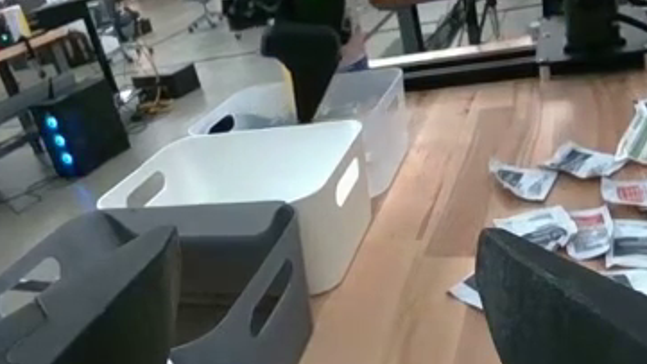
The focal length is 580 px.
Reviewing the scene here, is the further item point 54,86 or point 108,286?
point 54,86

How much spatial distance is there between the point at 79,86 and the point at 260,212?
3345mm

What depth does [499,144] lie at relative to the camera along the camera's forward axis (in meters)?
0.576

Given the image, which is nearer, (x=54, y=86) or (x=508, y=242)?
(x=508, y=242)

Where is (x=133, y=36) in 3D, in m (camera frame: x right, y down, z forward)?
(-1.904, -1.453, 5.639)

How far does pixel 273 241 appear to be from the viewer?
387 mm

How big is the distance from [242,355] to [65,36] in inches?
142.67

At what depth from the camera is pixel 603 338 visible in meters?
0.075

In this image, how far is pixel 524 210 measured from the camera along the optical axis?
1.507ft

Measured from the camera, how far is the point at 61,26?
343.3 cm

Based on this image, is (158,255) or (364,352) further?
(364,352)

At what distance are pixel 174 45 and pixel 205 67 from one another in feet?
2.771

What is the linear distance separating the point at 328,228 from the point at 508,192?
17.3 centimetres

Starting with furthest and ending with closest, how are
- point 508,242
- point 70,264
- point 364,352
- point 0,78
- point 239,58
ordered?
point 239,58, point 0,78, point 70,264, point 364,352, point 508,242

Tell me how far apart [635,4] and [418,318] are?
51.9cm

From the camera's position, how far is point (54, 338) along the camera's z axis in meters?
0.063

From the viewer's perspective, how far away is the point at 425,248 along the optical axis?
445 millimetres

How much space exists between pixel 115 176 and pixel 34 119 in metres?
0.640

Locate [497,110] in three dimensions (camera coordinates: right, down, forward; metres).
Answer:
(0.192, -0.080, 0.653)

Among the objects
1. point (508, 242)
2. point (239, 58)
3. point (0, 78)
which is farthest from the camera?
point (239, 58)

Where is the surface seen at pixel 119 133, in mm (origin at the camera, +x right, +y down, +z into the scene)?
(-1288, -305, 3567)

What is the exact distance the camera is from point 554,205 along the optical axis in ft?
1.486

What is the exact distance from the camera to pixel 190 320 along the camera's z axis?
1.396 ft
